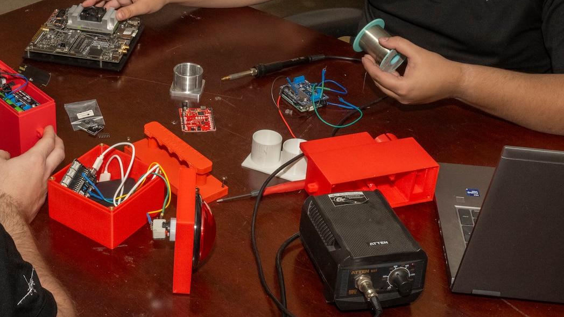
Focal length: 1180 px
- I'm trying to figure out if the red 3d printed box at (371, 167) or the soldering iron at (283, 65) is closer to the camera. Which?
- The red 3d printed box, by the look of it.
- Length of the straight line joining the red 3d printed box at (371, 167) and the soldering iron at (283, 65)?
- It's about 0.266 meters.
